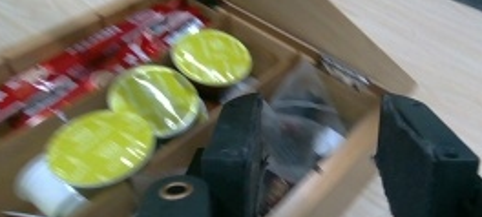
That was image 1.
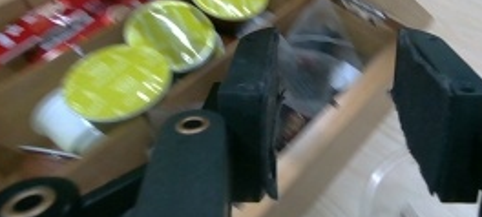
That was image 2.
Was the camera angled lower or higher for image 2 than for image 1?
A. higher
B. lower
B.
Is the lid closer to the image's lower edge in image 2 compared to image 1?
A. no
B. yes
A.
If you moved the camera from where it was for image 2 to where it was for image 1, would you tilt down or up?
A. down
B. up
B.
